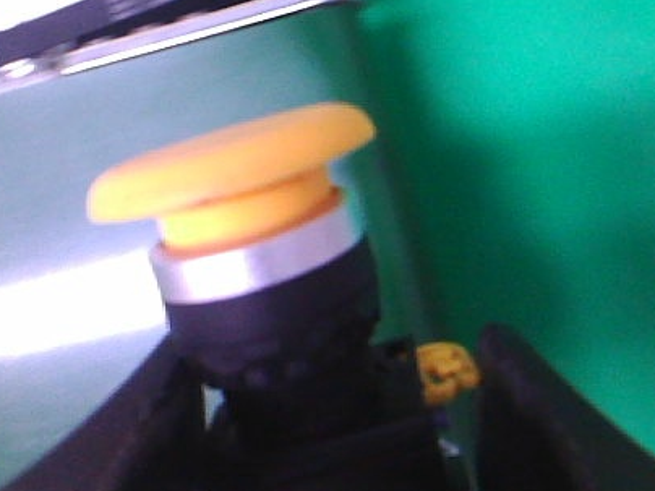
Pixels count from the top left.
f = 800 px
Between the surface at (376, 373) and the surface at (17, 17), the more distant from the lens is the surface at (17, 17).
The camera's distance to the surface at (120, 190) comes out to 9.6 centimeters.
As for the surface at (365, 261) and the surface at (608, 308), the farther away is the surface at (608, 308).
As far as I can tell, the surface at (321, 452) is 9.6 centimeters from the camera.
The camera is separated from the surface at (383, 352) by 10.4 centimeters.
